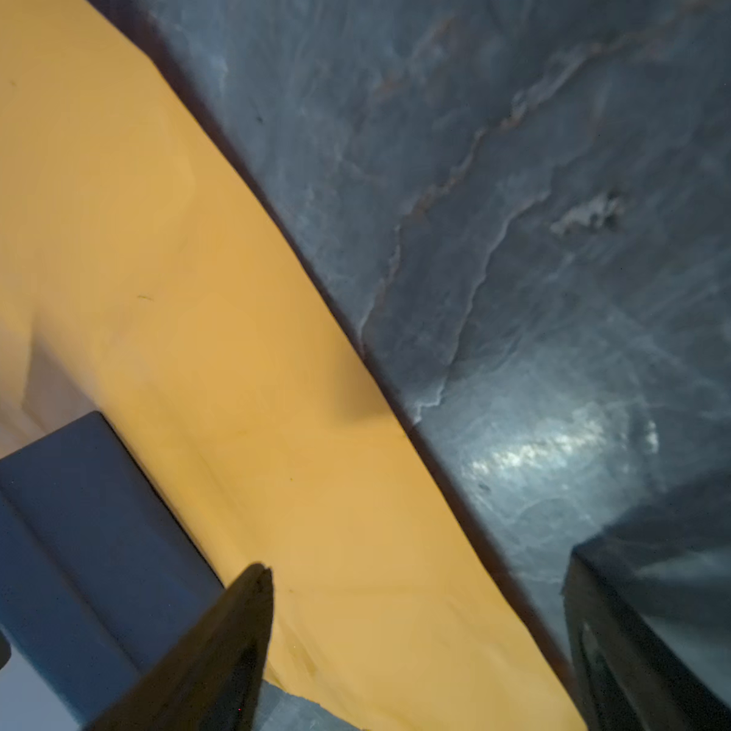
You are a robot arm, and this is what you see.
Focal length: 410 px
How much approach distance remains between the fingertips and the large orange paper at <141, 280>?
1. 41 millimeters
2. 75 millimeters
2
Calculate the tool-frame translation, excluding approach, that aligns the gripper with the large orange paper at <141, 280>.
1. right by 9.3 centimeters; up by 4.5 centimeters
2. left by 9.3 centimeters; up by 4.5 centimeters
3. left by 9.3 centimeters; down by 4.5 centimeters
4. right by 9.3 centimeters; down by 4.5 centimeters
2
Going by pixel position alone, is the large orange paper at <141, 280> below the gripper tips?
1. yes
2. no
2
